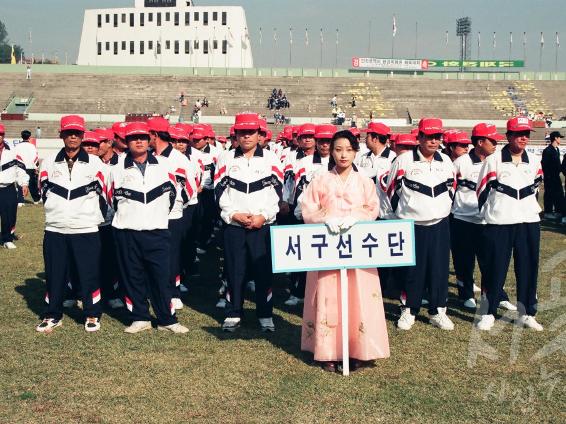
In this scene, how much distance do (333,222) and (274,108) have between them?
4578 cm

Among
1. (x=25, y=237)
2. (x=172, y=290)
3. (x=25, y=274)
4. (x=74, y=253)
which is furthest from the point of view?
(x=25, y=237)

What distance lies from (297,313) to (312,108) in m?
44.0

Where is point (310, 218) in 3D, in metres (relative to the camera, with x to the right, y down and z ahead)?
(0.25, 0.06, 5.61)

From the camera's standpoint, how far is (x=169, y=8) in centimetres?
7649

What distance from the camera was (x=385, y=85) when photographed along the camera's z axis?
57.0m

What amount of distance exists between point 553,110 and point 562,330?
50759 millimetres

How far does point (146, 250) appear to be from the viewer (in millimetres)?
6591

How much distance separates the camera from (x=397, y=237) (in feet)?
17.9

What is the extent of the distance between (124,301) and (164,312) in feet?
4.70

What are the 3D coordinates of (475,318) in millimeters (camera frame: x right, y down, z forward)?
(2315, 1289, 7292)

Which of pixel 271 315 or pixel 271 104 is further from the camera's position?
pixel 271 104

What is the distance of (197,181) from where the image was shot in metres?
9.32

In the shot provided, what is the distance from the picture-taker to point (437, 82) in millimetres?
57367

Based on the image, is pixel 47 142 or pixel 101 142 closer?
pixel 101 142

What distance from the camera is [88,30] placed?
260 feet

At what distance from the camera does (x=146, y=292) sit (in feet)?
22.5

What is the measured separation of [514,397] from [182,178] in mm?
4227

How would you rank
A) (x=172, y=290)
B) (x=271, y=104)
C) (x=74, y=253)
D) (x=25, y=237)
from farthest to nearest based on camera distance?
1. (x=271, y=104)
2. (x=25, y=237)
3. (x=172, y=290)
4. (x=74, y=253)

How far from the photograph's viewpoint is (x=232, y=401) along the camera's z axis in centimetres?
491

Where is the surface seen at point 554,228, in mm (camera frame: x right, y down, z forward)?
(6670, 400, 14833)

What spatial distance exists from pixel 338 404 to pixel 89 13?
3269 inches

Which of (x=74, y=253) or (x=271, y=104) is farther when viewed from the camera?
(x=271, y=104)
